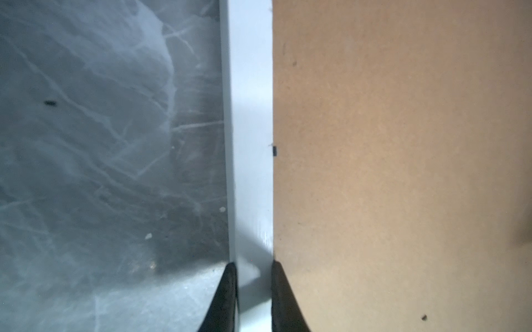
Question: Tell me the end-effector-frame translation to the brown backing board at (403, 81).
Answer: Shift 3in to the right, 3in up and 2in forward.

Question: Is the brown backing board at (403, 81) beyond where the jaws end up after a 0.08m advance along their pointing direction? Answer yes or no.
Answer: No.

